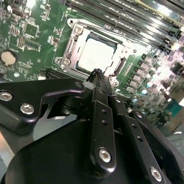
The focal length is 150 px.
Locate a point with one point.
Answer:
(96, 73)

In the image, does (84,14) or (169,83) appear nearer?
(84,14)

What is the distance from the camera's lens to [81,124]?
0.285 feet

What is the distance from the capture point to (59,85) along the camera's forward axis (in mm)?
103

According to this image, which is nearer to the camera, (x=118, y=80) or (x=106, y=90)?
(x=106, y=90)

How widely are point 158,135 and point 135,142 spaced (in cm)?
3.5

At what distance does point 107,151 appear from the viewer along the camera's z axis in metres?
0.07

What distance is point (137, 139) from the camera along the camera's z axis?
85 mm

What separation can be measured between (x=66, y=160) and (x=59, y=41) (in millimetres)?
177

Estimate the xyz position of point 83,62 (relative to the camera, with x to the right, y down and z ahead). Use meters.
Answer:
(-0.012, -0.041, 0.213)

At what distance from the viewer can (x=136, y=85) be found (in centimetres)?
24.0

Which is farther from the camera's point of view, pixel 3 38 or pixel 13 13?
pixel 3 38

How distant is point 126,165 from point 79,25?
0.561 feet

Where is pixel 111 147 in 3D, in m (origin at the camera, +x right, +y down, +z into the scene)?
(0.009, 0.026, 0.070)

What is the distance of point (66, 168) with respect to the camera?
0.06 meters

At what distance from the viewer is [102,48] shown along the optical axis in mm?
204

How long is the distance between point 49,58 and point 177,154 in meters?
0.19

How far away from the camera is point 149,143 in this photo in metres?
0.10
